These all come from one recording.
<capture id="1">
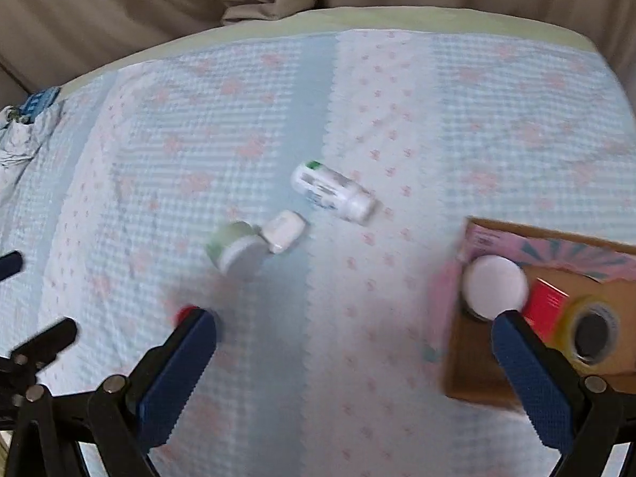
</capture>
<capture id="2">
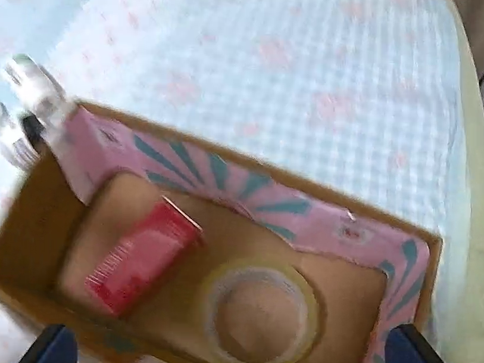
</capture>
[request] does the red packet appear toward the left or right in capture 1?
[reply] right
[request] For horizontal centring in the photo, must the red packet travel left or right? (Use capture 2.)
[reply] right
